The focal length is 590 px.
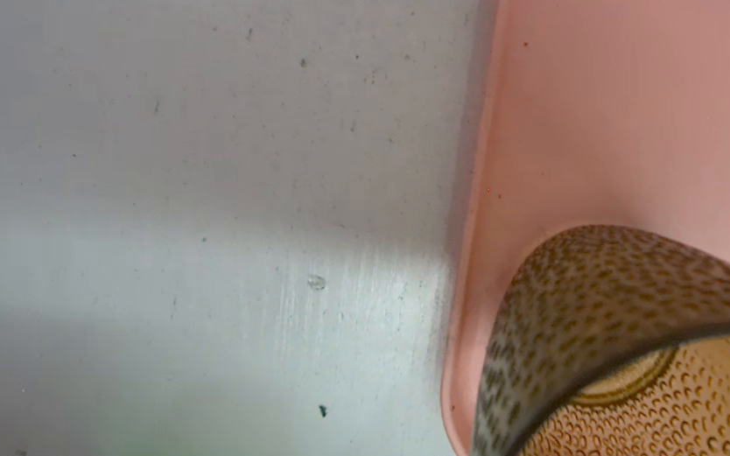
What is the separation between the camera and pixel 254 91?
17.3cm

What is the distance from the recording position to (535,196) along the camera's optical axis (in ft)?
0.540

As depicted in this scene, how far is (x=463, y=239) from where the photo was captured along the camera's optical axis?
0.169 m

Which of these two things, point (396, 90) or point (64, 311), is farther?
point (64, 311)

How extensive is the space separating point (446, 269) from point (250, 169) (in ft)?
0.210

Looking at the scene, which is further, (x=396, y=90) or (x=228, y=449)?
(x=228, y=449)

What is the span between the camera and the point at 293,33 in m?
0.167

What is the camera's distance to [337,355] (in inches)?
7.52

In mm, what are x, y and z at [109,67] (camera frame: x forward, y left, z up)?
(178, 70, 43)

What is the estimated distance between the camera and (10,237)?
196 millimetres

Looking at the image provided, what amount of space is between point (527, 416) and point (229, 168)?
0.406ft

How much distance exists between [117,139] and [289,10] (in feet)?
0.200

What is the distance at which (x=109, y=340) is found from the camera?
0.201m

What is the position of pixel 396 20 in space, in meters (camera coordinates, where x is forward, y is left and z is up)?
(0.161, -0.009, 0.055)

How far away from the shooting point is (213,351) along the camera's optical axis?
0.646 feet

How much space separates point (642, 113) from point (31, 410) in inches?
8.06

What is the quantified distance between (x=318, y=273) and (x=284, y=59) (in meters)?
0.060

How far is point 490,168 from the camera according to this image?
0.164 metres

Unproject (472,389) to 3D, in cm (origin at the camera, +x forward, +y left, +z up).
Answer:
(18.3, -3.4, -4.6)
